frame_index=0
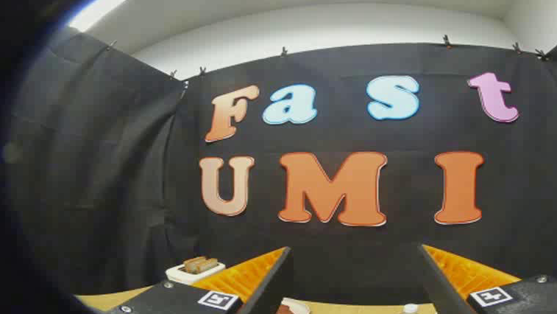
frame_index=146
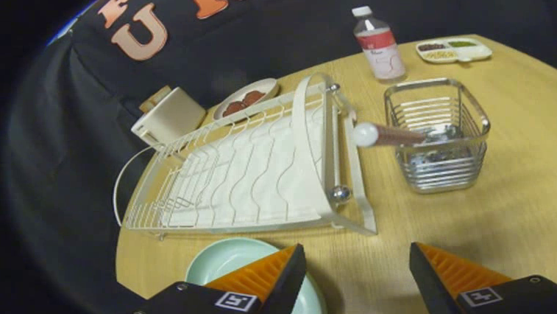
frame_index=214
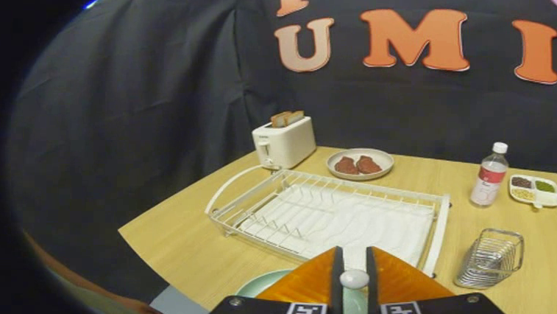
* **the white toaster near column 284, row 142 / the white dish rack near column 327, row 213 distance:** 29.8 centimetres.
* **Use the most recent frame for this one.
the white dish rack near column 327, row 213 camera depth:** 52.2 centimetres.
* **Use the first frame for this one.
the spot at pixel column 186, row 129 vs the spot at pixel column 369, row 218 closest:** The spot at pixel column 369, row 218.
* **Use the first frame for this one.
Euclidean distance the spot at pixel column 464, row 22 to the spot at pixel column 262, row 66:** 138.6 centimetres.
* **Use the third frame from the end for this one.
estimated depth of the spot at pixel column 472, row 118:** 58.8 centimetres.
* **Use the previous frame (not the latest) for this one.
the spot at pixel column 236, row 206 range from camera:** 37.5 centimetres.
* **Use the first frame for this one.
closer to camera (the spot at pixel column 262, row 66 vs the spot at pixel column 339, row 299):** The spot at pixel column 339, row 299.
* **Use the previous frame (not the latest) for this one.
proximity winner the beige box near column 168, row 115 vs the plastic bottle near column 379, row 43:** The plastic bottle.
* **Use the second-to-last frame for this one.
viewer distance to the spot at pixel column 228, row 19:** 63.0 centimetres.
